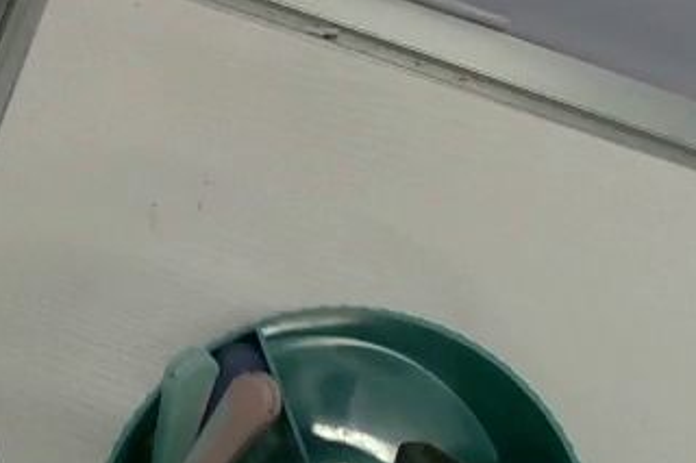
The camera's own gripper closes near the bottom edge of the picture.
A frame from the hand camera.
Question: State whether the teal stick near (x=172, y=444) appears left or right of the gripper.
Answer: left

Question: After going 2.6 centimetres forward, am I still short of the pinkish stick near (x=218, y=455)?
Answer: yes

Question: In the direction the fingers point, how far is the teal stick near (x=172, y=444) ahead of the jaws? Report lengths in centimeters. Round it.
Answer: 6 centimetres

